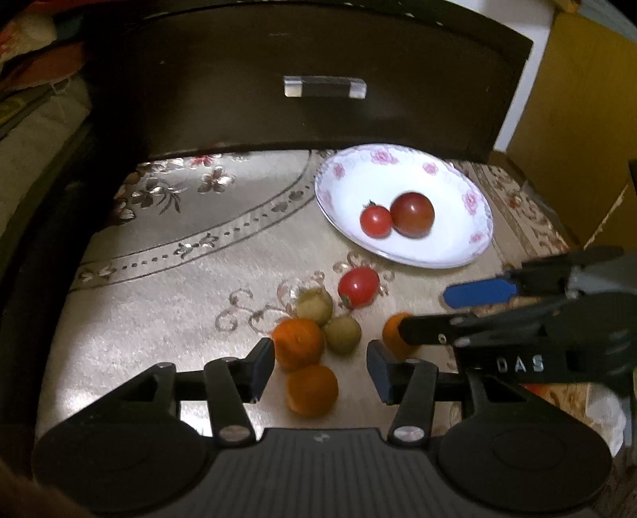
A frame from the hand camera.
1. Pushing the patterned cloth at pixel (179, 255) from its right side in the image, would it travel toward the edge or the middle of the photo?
the edge
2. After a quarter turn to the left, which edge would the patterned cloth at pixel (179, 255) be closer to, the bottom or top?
bottom
